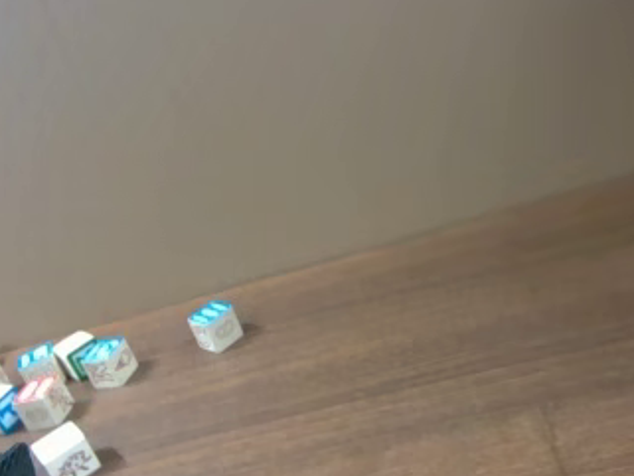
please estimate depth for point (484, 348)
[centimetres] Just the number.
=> 44.1
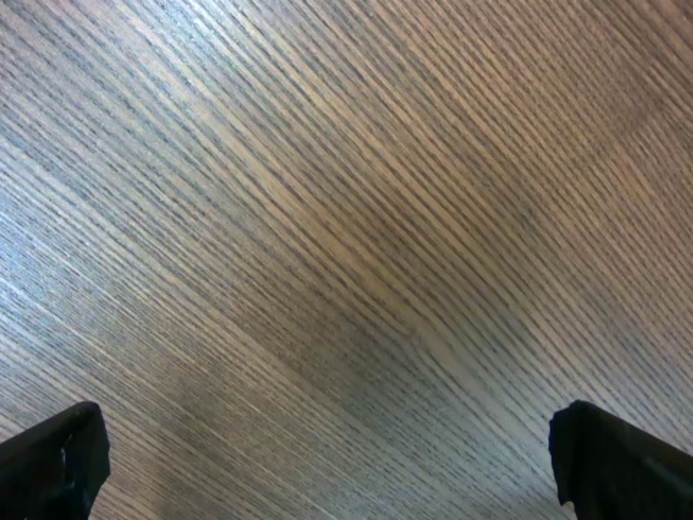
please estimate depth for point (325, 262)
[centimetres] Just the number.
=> 13.4
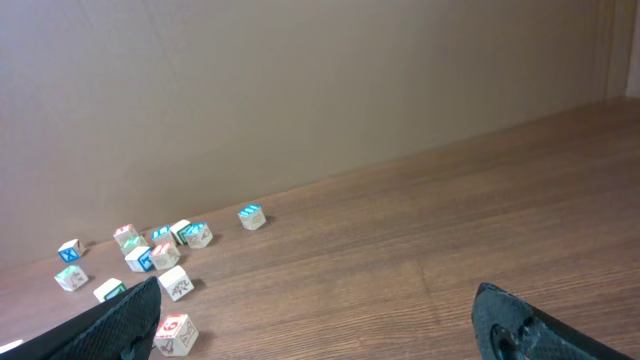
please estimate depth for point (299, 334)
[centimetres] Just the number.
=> 32.8
